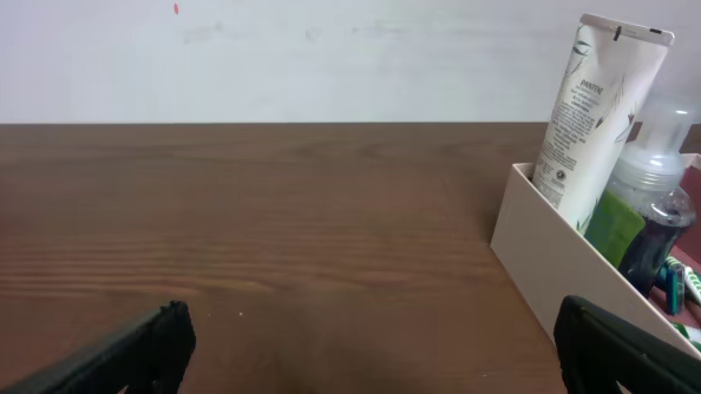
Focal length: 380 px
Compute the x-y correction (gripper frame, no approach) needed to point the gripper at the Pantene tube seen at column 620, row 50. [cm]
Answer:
16.0 cm right / 4.2 cm up
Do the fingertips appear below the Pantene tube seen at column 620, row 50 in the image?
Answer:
yes
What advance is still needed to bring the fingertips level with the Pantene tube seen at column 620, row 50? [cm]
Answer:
18.0 cm
